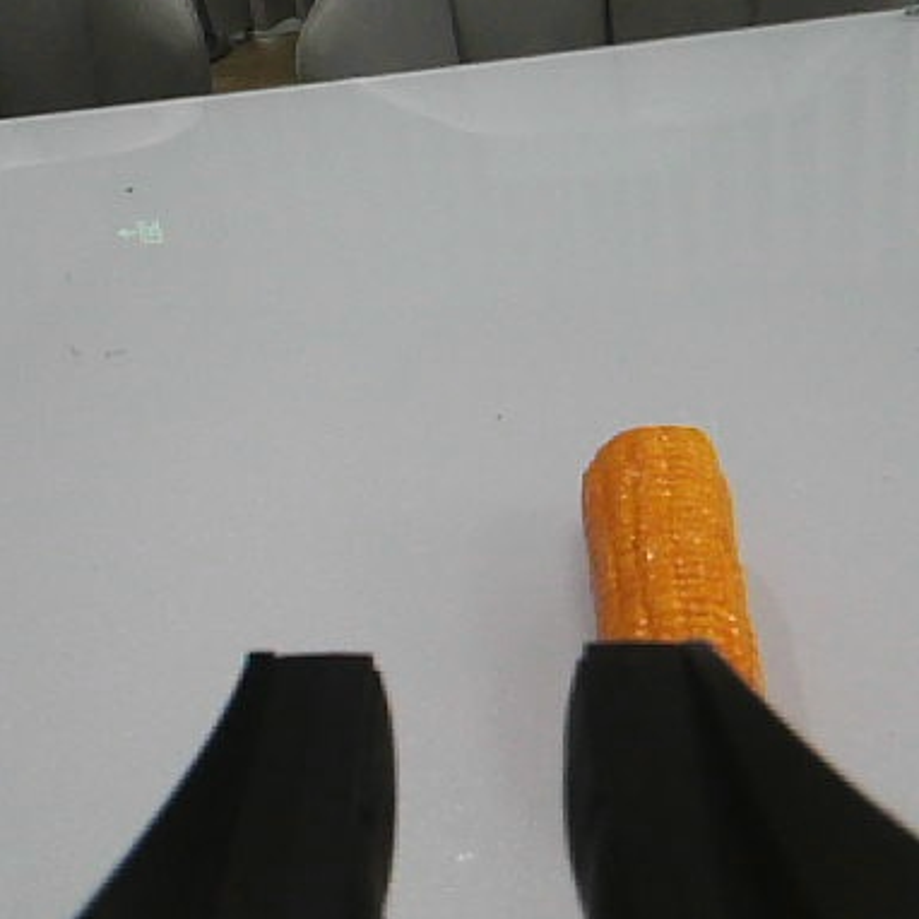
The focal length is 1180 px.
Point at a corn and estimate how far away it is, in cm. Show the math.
Pixel: (660, 523)
Edges: (591, 578), (736, 552)
Span in pixels = √((736 − 591)² + (578 − 552)²) = 147 px
Real span ≈ 3.9 cm
Depth = focal length × real span / span in pixels = 1180 × 3.9 / 147 = 31.3 cm
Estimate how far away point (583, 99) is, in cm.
74.4
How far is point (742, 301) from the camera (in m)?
0.503
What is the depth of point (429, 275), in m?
0.565
